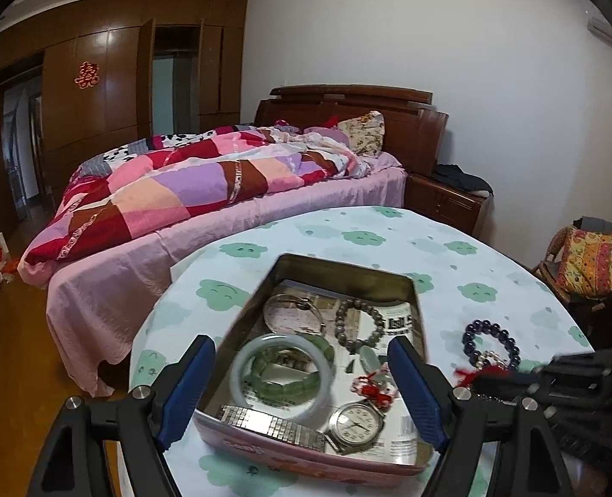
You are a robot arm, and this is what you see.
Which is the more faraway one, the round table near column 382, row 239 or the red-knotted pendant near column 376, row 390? round table
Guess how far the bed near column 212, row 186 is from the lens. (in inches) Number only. 33.6
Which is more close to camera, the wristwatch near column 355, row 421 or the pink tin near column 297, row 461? pink tin
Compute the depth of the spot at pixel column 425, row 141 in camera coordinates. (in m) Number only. 1.544
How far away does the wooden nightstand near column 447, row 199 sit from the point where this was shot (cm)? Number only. 143.1
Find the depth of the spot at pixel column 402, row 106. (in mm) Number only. 1634
